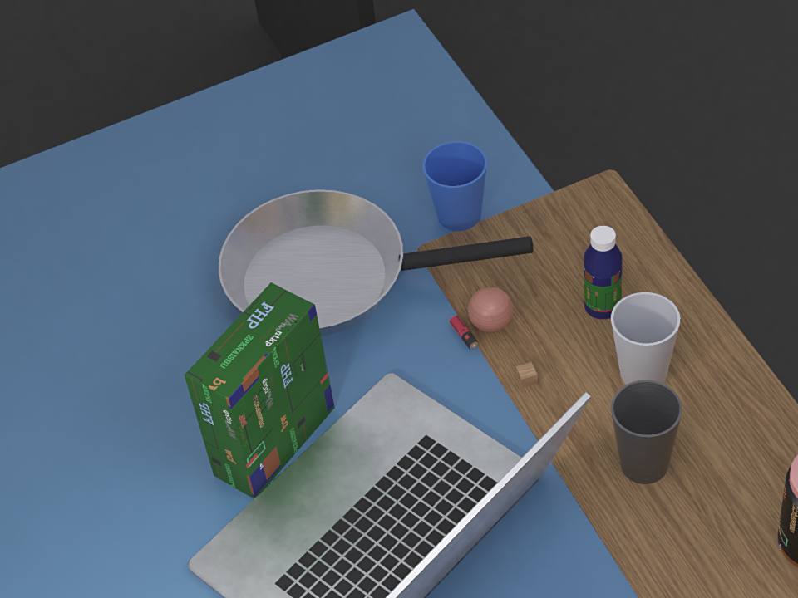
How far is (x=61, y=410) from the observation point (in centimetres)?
220.1

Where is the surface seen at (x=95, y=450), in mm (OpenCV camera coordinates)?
(-372, 186, 2156)

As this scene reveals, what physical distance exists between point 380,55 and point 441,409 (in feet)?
2.17

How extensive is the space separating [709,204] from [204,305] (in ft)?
4.97

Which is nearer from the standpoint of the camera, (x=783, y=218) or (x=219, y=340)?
(x=219, y=340)

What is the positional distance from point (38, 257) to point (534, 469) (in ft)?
2.63

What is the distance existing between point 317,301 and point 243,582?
0.43 meters

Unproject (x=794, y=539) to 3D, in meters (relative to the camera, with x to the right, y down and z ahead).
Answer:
(0.433, 0.264, 1.928)

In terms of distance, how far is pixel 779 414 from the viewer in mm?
2102

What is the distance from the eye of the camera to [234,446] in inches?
79.34

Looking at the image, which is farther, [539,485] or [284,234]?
[284,234]

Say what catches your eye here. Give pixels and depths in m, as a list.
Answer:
- pan (332, 254): 2.324 m
- bottle (602, 273): 2.151 m

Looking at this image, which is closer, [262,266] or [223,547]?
[223,547]

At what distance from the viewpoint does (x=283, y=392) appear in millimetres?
2037

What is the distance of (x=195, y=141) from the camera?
248.9cm

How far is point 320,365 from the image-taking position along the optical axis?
6.844 ft

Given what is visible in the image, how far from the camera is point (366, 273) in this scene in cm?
229.8

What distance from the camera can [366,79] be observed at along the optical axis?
2.54m
